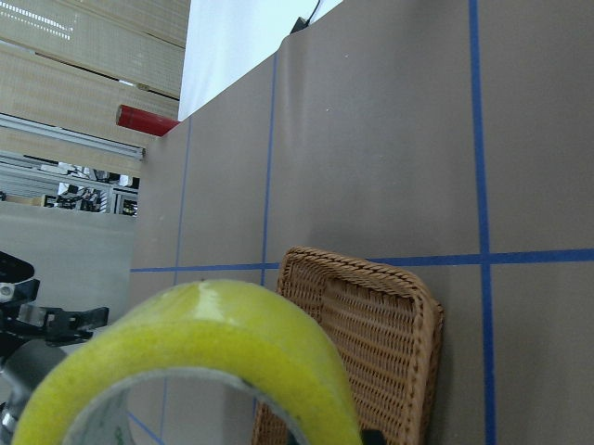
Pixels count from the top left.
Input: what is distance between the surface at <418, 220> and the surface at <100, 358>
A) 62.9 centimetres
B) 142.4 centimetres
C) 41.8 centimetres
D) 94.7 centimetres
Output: C) 41.8 centimetres
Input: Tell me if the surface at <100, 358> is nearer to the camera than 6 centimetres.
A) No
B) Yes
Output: A) No
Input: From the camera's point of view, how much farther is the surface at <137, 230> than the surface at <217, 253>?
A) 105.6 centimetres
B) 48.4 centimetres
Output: B) 48.4 centimetres
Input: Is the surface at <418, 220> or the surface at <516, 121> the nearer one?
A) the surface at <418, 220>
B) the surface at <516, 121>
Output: B) the surface at <516, 121>
